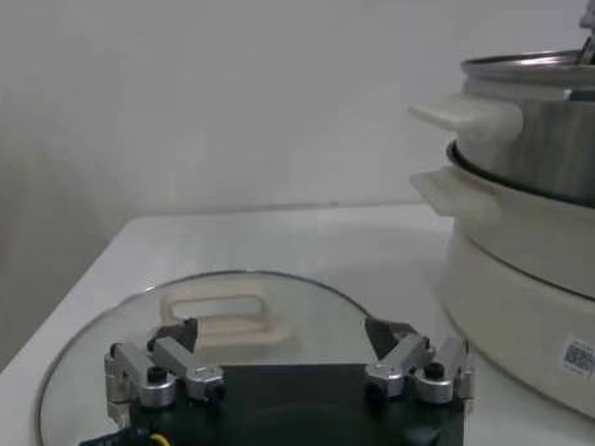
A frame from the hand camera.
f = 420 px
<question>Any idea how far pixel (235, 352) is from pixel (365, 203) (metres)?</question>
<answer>0.398 m.</answer>
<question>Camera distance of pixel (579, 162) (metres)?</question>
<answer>0.241 m.</answer>
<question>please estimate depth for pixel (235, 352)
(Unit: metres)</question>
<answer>0.340 m.</answer>
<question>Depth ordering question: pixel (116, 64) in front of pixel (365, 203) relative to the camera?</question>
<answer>Yes.</answer>
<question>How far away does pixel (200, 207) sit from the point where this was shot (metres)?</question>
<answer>0.666 m.</answer>
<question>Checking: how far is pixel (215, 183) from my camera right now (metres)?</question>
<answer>0.651 m.</answer>
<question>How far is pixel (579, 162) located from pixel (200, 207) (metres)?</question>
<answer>0.527 m.</answer>
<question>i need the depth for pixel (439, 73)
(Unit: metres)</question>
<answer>0.605 m.</answer>
